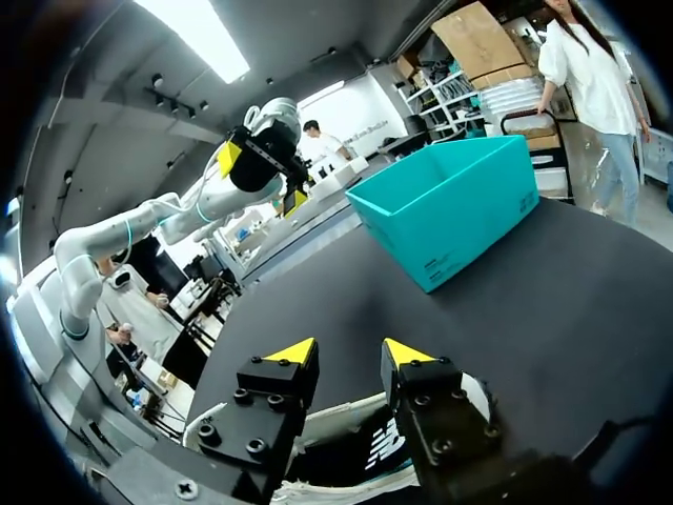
Query: What's the camera's distance to the point at column 440, row 294? Measure in inches.
Result: about 12.0 inches
Query: Measure how far the point at column 440, row 294 and the point at column 413, row 226 are from each other. Measure in inches.
Result: about 4.4 inches
Query: the depth at the point at column 315, row 334? Measure in inches.
Result: about 15.6 inches
Query: i need the depth for the point at column 496, row 235
Measure in inches.
Result: about 12.0 inches
Query: Report the depth value at the point at column 413, row 226. Measure in inches.
Result: about 10.7 inches
Query: Distance, the point at column 288, row 203 to the point at column 496, row 235? Measure in inches.
Result: about 12.6 inches
Query: What is the distance between the camera and the point at column 322, row 168? Measure in inches.
Result: about 144.2 inches
